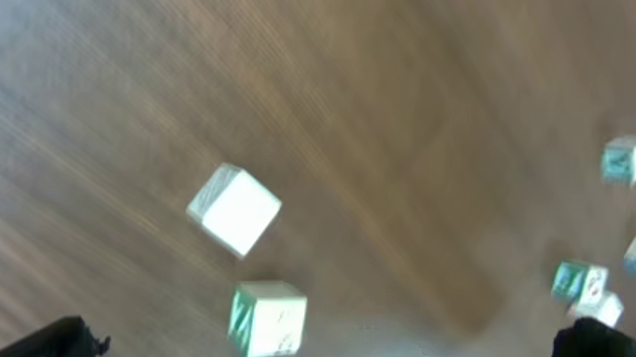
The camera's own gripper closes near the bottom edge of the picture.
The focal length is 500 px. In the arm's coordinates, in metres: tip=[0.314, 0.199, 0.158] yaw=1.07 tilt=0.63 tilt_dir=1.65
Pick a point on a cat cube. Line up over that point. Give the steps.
Cat cube: at (235, 205)
Going straight down, the gripper lands at: (147, 196)
Error right in the image ≈ 0.035 m
Error up in the image ≈ -0.003 m
Image right, in the arm's axes = (cos(yaw), sin(yaw)) = (cos(1.07), sin(1.07)) = (0.480, 0.877)
Image up, in the arm's axes = (-sin(yaw), cos(yaw)) = (-0.877, 0.480)
Move = error right · image right + error up · image up = 0.035 · (0.480, 0.877) + (-0.003) · (-0.877, 0.480) = (0.019, 0.029) m
New position = tip + move = (0.314, 0.199) + (0.019, 0.029) = (0.333, 0.228) m
Distance to move = √(0.019² + 0.029²) = 0.035 m
Lined up already (within 0.02 m)? 0.035 ≥ 0.02, so no
